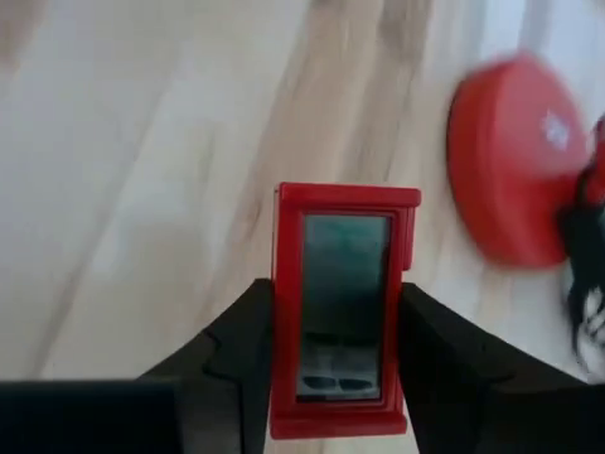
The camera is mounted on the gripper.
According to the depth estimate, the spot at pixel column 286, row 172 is 0.183 meters from the camera.
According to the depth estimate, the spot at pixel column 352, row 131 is 0.209 meters from the camera.
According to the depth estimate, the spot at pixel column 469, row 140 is 0.234 meters from the camera.
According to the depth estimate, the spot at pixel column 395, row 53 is 0.233 meters from the camera.
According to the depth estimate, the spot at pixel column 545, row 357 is 0.309 meters from the camera.
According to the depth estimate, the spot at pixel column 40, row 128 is 0.129 meters from the camera.
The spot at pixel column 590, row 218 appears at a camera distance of 0.249 meters.
